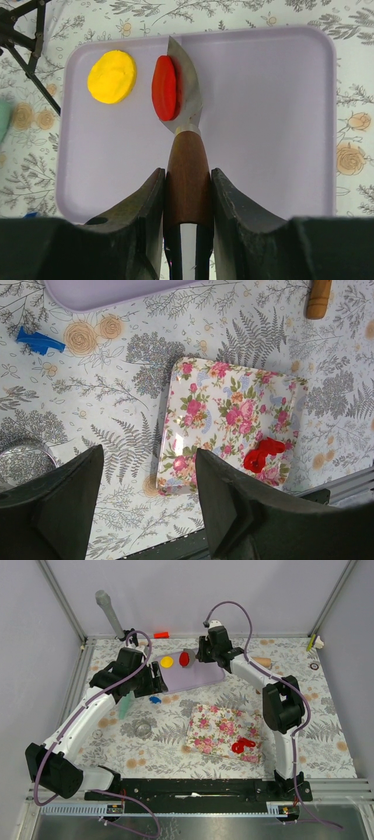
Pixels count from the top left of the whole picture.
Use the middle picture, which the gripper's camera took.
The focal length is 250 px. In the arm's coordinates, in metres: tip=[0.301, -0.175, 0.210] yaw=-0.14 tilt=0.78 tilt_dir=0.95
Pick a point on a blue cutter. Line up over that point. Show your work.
Blue cutter: pixel (40, 340)
Where the gripper would land: (86, 408)
Error right in the picture ≈ -0.050 m
Error up in the picture ≈ 0.079 m
Picture right, in the arm's axes = (cos(yaw), sin(yaw)) = (cos(-0.14), sin(-0.14)) = (0.990, -0.140)
Picture up, in the arm's axes = (-sin(yaw), cos(yaw)) = (0.140, 0.990)
Move = error right × picture right + error up × picture up = -0.050 × (0.990, -0.140) + 0.079 × (0.140, 0.990) = (-0.038, 0.085) m
New position = tip + move = (0.301, -0.175) + (-0.038, 0.085) = (0.263, -0.090) m
Length of the move = √((-0.038)² + 0.085²) = 0.093 m
Lined up to begin with (within 0.02 m)? 0.093 ≥ 0.02, so no
